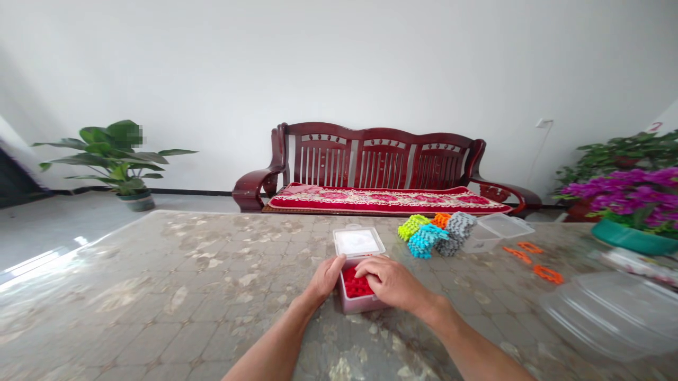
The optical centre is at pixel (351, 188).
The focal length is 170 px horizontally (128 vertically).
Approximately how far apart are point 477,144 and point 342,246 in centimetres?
161.7

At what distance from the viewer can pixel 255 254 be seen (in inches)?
17.87

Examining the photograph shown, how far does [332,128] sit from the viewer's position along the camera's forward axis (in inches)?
49.81

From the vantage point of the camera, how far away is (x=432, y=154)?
144.1 cm

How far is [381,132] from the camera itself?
52.28 inches

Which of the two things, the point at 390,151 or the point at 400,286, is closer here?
the point at 400,286

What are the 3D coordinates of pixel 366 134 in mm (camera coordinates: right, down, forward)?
(118, -567, 1330)

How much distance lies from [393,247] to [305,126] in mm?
1203

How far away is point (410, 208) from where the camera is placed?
1.035 m

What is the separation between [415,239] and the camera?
49.0 cm

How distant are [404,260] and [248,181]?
882 millimetres

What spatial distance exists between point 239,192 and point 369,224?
69.5cm

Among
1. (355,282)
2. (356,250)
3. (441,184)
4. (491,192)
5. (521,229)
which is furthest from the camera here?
(441,184)

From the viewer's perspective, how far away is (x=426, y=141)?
138.8cm

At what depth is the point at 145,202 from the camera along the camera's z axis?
1.471 metres

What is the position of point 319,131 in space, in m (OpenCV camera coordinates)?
(-0.244, -0.575, 1.270)

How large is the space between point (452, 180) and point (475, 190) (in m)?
0.209

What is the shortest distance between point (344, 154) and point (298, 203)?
2.219 feet

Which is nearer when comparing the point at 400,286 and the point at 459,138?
the point at 400,286

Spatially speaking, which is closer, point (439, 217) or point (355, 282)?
point (355, 282)

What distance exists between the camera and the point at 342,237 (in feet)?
1.448

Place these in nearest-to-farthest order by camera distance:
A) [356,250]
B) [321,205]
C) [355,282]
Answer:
[355,282], [356,250], [321,205]

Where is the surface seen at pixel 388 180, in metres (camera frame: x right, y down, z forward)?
(0.318, -0.086, 1.440)
